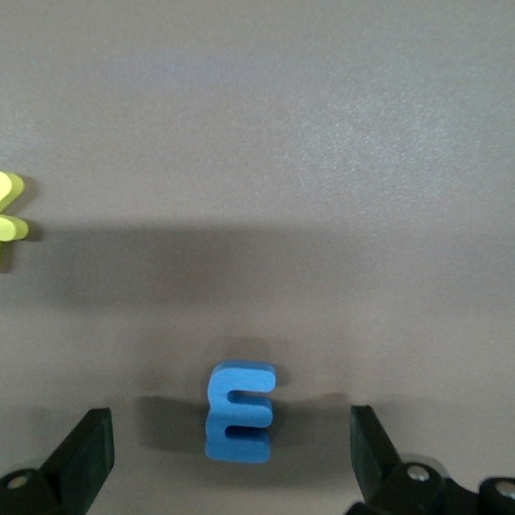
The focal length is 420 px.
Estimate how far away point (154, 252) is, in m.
0.149
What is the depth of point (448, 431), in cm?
15.6
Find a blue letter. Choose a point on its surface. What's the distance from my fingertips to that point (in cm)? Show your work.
Where the fingertips would meet: at (232, 415), depth ~ 16.4 cm
Blue letter: at (239, 413), depth ~ 14.9 cm
Ahead = object depth - fingertip depth = 14.9 - 16.4 = -1.5 cm
Right of the fingertips ~ 0.4 cm
Down from the fingertips ~ -0.6 cm
Straight-line distance = sqrt(ahead**2 + right**2 + down**2) = sqrt((-1.5)**2 + 0.4**2 + (-0.6)**2) = 1.7 cm
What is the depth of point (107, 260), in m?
0.150
